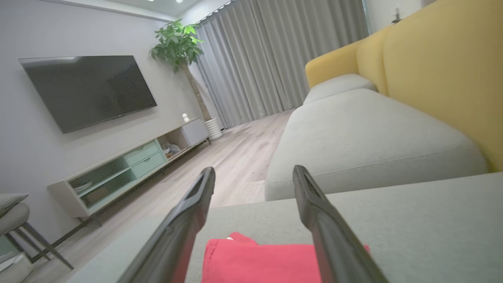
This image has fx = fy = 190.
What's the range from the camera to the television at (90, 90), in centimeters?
198.8 cm
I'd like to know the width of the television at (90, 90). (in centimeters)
71.3 cm
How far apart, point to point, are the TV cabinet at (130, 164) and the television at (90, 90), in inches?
35.0 in
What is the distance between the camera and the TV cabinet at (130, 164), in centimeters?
200.9 cm
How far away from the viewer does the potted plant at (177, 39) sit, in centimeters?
279.0 cm
